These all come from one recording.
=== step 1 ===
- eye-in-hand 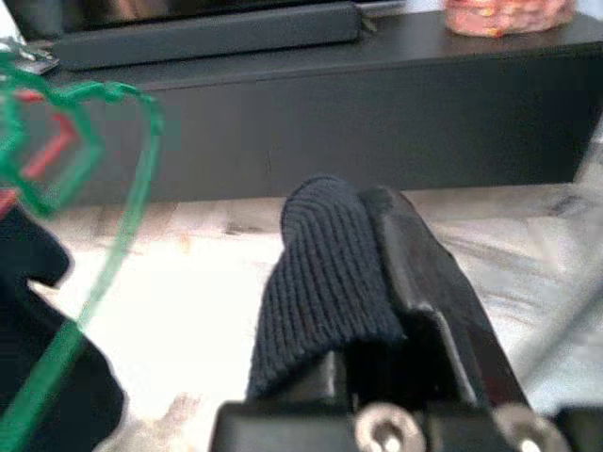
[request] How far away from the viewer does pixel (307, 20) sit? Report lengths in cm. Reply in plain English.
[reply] Pixel (307, 20) sits 86.4 cm from the camera.
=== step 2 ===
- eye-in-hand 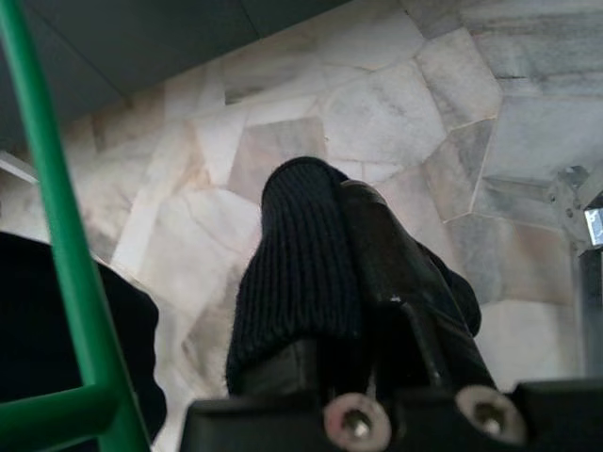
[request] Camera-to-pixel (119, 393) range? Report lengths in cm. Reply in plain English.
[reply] Pixel (119, 393) appears at a camera distance of 7.6 cm.
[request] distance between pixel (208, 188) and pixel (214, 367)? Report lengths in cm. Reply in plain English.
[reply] The distance of pixel (208, 188) from pixel (214, 367) is about 44.7 cm.
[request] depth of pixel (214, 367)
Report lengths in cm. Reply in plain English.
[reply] The distance between the camera and pixel (214, 367) comes out to 78.3 cm.
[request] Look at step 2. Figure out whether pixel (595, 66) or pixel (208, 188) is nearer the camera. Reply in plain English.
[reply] Of pixel (208, 188) and pixel (595, 66), the shallower in depth is pixel (595, 66).
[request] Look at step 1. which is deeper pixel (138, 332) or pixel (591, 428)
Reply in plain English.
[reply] Of pixel (138, 332) and pixel (591, 428), the one sitting further away is pixel (138, 332).
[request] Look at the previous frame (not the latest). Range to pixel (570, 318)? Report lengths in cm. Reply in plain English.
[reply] Looking through the camera, pixel (570, 318) is about 26.9 cm away.
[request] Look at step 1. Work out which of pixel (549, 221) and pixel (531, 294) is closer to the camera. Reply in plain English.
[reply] Of pixel (549, 221) and pixel (531, 294), nearest the camera position is pixel (531, 294).
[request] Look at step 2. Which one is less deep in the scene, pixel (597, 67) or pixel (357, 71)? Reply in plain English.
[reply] Of pixel (597, 67) and pixel (357, 71), nearest the camera position is pixel (597, 67).
